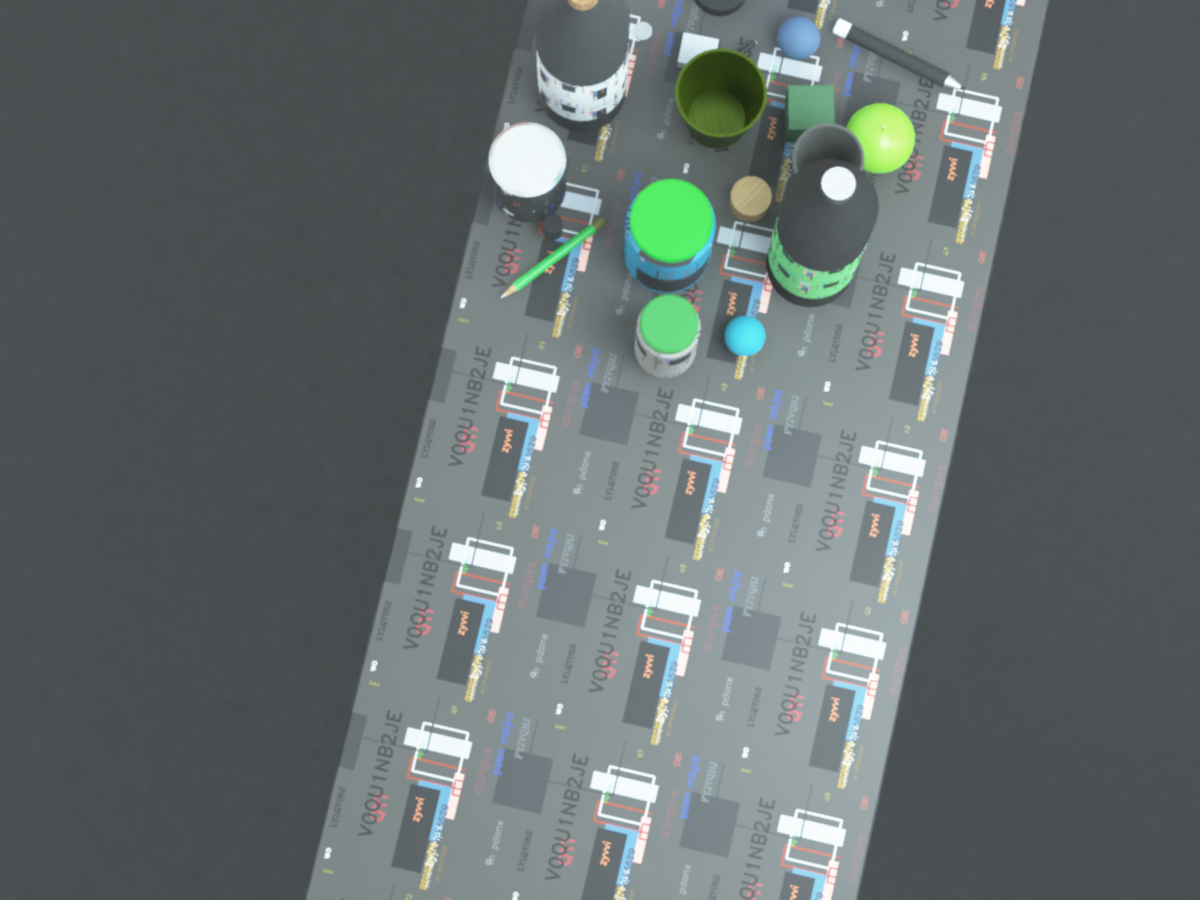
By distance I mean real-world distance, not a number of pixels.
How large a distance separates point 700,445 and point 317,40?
46.95 inches

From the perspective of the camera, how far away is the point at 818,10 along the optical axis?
2.870 metres

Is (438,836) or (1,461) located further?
(1,461)

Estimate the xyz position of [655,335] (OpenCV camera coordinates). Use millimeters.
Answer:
(52, -108, 2687)

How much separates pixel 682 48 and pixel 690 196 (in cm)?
21.9

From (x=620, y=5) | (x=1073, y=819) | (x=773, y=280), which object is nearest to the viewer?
(x=620, y=5)

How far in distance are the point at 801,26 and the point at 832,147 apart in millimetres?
130

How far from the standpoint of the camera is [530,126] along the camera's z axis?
273.4cm

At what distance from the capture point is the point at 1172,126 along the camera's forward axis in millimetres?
3741

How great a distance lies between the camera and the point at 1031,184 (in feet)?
12.225

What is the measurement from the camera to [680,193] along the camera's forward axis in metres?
2.696

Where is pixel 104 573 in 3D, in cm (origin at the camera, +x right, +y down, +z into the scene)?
(-63.3, 15.8, 363.2)

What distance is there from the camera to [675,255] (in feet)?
8.812

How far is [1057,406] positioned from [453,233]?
2.675 feet

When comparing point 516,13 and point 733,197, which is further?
point 516,13

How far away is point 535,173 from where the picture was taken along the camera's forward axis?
2726 mm

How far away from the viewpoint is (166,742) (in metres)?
3.597
